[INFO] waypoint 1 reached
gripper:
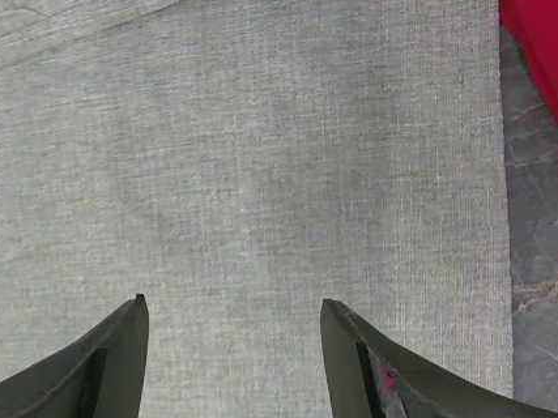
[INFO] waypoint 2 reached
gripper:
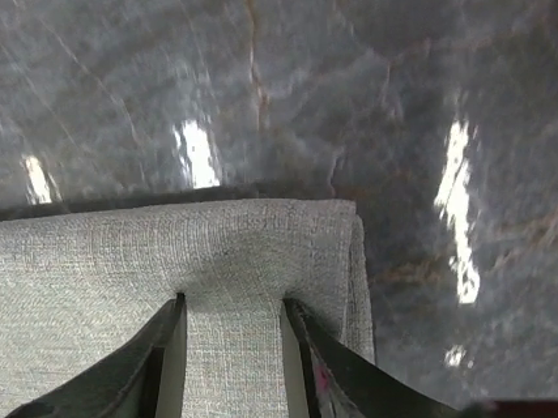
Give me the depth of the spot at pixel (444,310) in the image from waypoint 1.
0.206 metres
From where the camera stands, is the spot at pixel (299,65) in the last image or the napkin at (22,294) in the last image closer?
the spot at pixel (299,65) in the last image
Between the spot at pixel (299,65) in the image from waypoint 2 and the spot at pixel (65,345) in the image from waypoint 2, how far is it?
0.120 metres
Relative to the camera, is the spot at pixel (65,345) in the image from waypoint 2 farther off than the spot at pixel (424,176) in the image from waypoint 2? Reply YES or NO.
YES
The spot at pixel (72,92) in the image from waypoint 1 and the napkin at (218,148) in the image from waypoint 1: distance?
0.067 metres
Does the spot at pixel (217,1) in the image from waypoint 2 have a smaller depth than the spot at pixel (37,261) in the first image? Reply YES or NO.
YES
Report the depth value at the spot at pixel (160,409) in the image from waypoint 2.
0.094 metres
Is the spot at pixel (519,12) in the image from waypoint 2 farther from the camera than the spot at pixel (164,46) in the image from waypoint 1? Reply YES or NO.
NO
